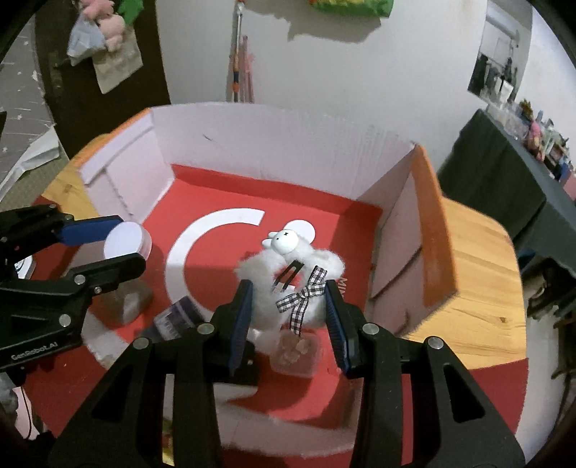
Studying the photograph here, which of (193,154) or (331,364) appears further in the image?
(193,154)

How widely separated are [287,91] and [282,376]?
1.217 metres

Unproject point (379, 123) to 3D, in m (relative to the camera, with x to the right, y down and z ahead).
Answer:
(0.466, -0.555, 0.972)

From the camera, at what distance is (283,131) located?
18.6cm

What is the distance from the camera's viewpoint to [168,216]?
0.738ft

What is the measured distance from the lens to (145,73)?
33.78 inches

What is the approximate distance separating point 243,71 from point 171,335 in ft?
4.027

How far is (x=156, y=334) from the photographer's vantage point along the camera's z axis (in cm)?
12.7

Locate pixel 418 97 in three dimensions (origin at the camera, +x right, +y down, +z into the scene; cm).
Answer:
(61.1, -63.3, 76.5)

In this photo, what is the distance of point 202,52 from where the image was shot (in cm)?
88.1

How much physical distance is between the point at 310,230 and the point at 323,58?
101.4 centimetres

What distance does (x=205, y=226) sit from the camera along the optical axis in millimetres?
218

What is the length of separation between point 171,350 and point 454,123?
125.6 centimetres

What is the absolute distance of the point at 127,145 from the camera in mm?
170

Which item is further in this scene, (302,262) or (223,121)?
(223,121)

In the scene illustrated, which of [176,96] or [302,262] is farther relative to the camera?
[176,96]

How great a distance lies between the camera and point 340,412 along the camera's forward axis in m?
0.123
